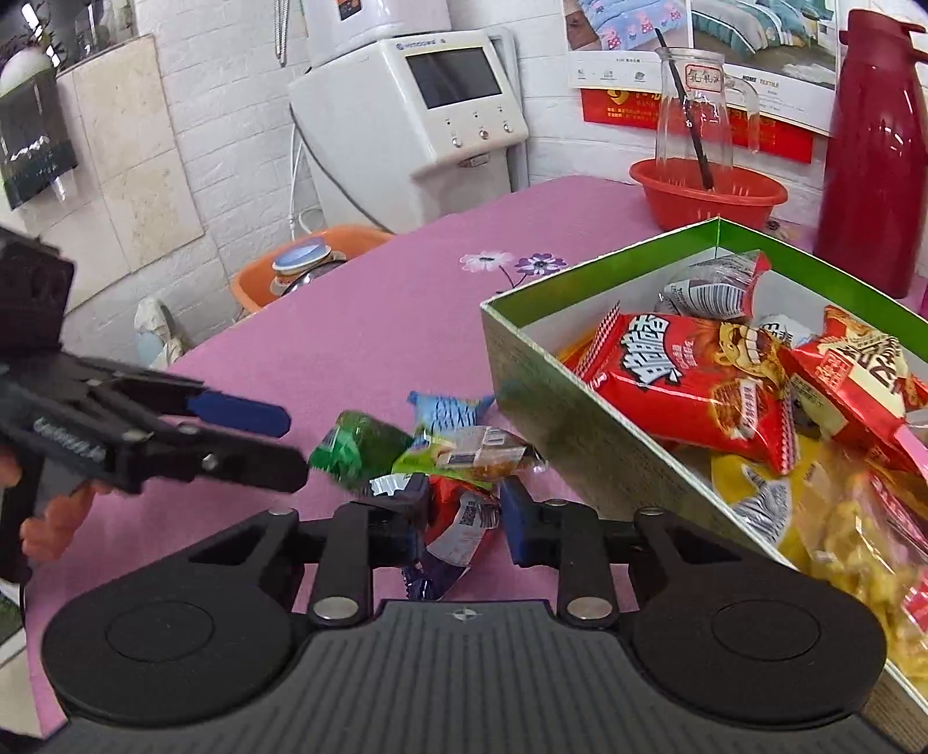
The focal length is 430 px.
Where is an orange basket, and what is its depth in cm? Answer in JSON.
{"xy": [674, 205], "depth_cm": 37.9}
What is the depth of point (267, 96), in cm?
76.9
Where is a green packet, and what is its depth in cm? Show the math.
Location: (359, 451)
Endpoints: (337, 481), (381, 422)
Size in pixels = √((381 − 337)² + (481 − 422)²) = 74 px
Actual size ≈ 3.7 cm
Depth = focal length × actual size / size in pixels = 430 × 3.7 / 74 = 21.5 cm
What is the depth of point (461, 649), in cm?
4.7
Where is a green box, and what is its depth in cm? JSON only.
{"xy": [620, 472], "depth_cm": 15.2}
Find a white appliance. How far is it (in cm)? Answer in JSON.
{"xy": [410, 121], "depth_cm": 54.2}
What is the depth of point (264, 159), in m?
0.846
